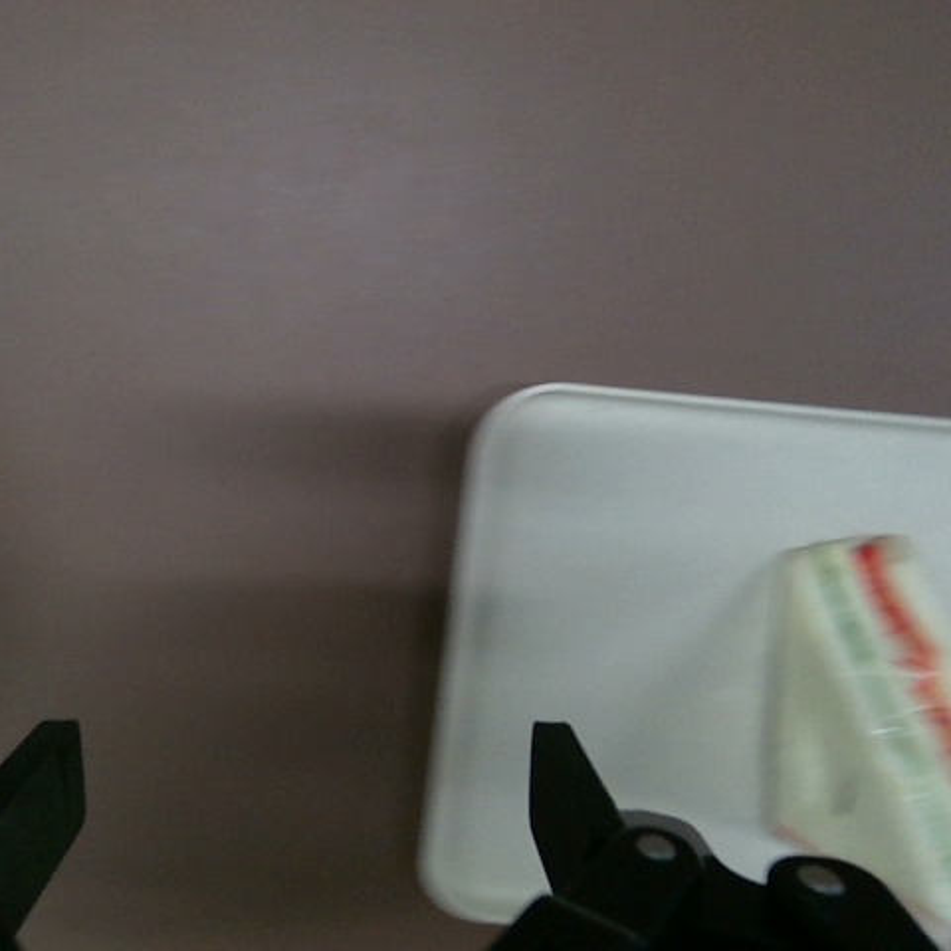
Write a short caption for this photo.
A black gripper hovers near a pale container on a plain brownish surface.
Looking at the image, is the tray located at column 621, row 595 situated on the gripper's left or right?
right
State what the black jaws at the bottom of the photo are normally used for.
They are used for grasping and picking up objects.
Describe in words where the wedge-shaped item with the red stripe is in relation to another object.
The wedge-shaped item is on the white tray.
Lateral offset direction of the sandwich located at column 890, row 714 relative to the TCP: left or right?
right
